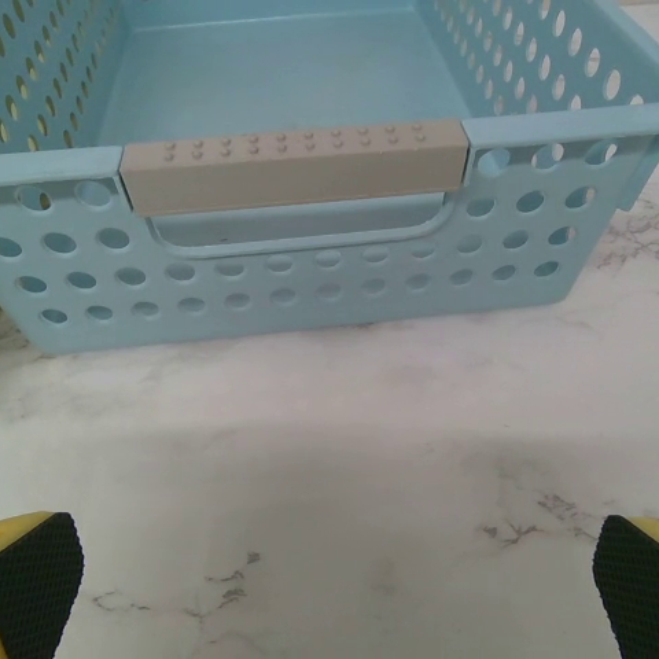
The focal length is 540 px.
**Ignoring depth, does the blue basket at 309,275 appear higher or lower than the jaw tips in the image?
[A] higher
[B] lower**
[A] higher

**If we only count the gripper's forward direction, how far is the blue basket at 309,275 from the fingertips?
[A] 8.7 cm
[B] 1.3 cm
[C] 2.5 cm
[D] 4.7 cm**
[A] 8.7 cm

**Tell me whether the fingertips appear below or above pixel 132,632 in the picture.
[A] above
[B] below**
[A] above

